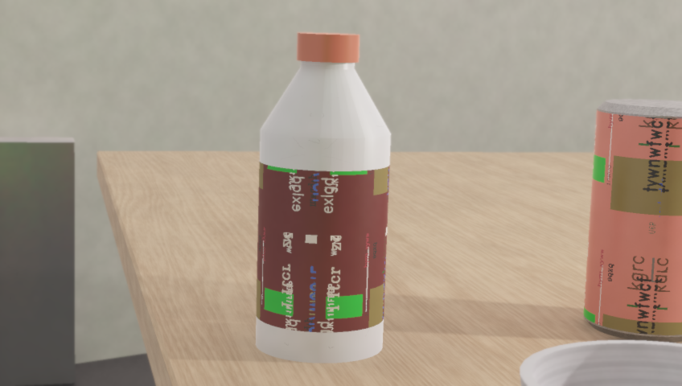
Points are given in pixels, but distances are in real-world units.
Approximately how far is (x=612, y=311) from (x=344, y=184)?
0.17 meters

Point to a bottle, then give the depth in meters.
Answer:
[322, 211], 0.551 meters

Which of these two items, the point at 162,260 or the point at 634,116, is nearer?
the point at 634,116

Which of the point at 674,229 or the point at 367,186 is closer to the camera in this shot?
the point at 367,186

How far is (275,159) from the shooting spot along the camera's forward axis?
21.95 inches

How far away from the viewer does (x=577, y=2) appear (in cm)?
400.9

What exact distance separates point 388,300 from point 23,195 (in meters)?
2.33

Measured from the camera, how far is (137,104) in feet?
10.33

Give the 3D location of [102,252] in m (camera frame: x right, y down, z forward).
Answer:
(-0.632, 0.157, 3.152)

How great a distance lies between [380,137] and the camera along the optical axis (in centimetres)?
56.0

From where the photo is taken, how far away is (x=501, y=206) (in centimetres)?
104.2

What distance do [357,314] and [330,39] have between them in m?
0.13

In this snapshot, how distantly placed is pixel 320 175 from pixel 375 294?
67 mm

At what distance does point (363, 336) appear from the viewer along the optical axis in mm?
569

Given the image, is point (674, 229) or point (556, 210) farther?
point (556, 210)

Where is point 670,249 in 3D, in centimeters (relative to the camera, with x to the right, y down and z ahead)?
(16.8, 2.9, 60.6)

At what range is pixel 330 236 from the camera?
1.815 ft

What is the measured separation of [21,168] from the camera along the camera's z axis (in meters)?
2.87
